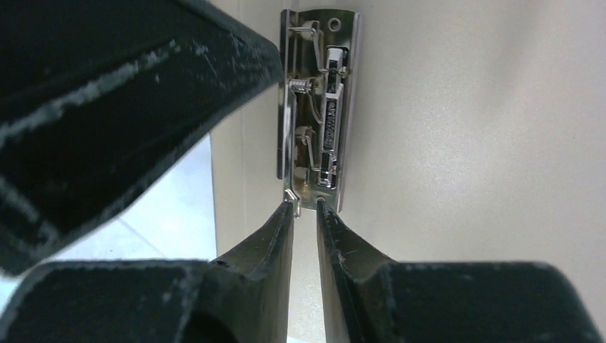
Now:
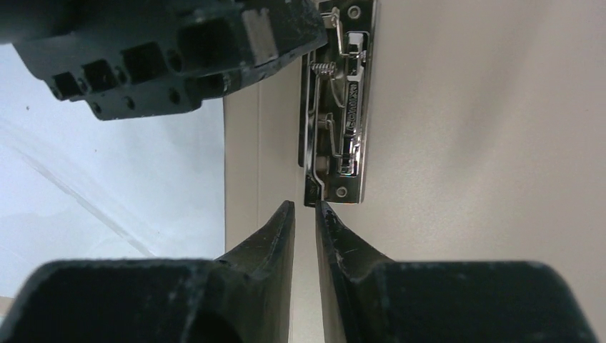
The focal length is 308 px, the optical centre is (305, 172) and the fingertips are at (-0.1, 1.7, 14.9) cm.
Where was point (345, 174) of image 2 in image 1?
[323, 186]
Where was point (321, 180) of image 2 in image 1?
[298, 192]
